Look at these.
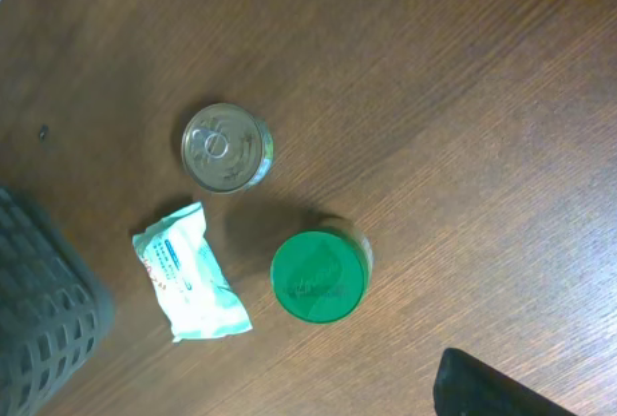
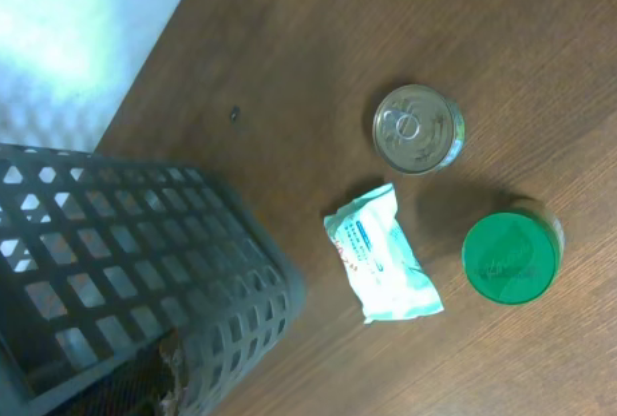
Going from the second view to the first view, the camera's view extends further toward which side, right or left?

right

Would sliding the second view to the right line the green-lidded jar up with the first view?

no

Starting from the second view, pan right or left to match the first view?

right

